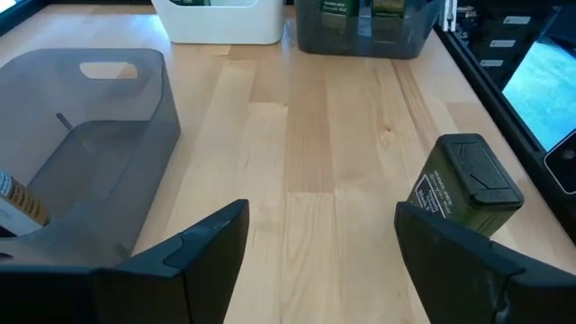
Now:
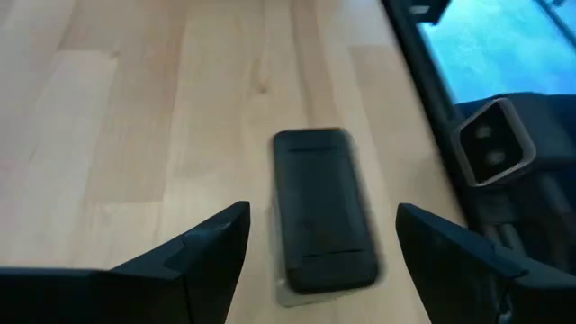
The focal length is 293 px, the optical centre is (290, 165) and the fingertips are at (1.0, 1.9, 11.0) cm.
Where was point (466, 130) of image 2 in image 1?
[551, 156]
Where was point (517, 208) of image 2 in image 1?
out of view
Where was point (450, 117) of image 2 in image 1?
[535, 149]
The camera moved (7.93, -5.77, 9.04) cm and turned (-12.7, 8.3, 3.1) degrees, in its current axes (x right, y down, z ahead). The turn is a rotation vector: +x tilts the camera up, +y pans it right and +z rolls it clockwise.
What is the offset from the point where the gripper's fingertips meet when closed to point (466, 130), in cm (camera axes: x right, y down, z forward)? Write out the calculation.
In image 1: (551, 156)
Lens distortion: small
With the camera's turn undone = (551, 156) rotated by (12.7, -8.3, -3.1) degrees = (488, 82)
Disparity in y = 82 − 130 = -48 px
Pixels from centre = 82 − 165 = -83 px
Depth = (focal length × move down − pixels from centre × move ahead) / disparity = (293 × (-5.77) − (-83) × 9.04) / (-48) = (-1690.61 − (-750.32)) / (-48) = -940.29 / (-48) = 19.6 cm
Right of the camera = (x − centre x) × depth / focal length = (466 − 290) × 19.6 / 293 = 11.8 cm
Down from the camera = (y − centre y) × depth / focal length = (130 − 165) × 19.6 / 293 = -2.3 cm
From the fingertips = (right, down, depth) − fingertips = (11.8, -2.3, 19.6) − (1.0, 1.9, 11.0) = (10.8, -4.2, 8.6) cm
If I closed now, would that point be between the fingertips? no
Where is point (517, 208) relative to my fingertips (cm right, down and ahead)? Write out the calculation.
In image 1: out of view, so can't triangulate
Depth ≈ 16.9 cm
Right of the camera ≈ 13.3 cm
Down from the camera ≈ 2.5 cm
From the fingertips = (right, down, depth) − fingertips = (13.3, 2.5, 16.9) − (1.0, 1.9, 11.0) = (12.3, 0.6, 5.9) cm
If I closed now, would that point be between the fingertips? no
